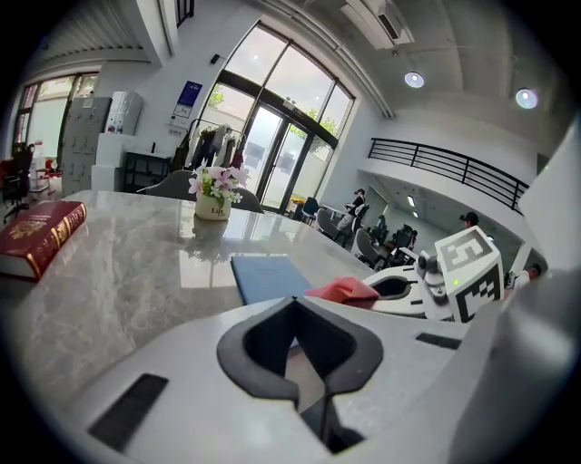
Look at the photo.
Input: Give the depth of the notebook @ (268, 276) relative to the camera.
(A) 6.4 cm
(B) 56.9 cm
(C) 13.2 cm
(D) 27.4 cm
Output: (D)
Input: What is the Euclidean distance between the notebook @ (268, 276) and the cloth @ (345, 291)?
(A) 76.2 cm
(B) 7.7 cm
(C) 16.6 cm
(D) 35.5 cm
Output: (C)
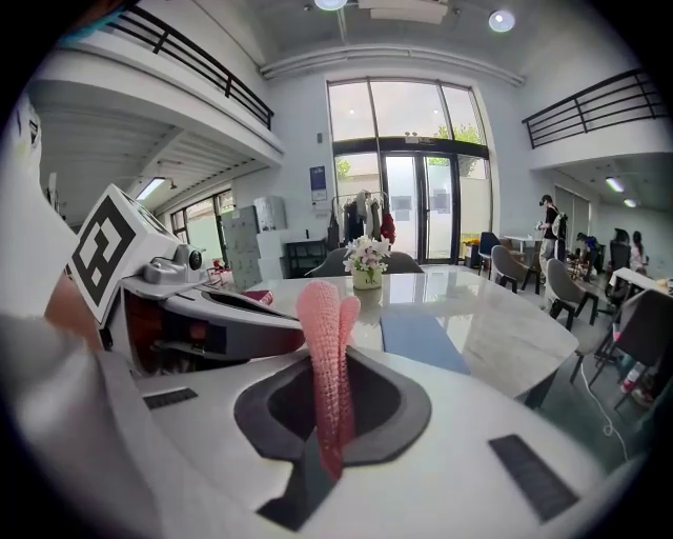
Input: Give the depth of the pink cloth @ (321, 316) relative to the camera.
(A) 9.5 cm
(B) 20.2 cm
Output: (A)
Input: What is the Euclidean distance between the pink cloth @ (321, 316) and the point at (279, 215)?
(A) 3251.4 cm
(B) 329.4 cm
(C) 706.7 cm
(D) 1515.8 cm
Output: (B)
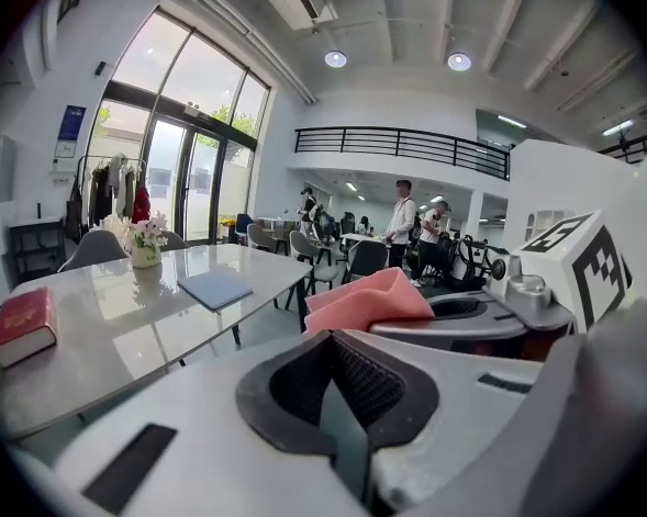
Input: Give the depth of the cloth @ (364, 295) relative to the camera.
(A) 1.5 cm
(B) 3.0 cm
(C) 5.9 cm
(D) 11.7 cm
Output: (D)
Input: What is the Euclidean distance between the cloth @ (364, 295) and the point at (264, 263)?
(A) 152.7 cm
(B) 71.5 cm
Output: (B)
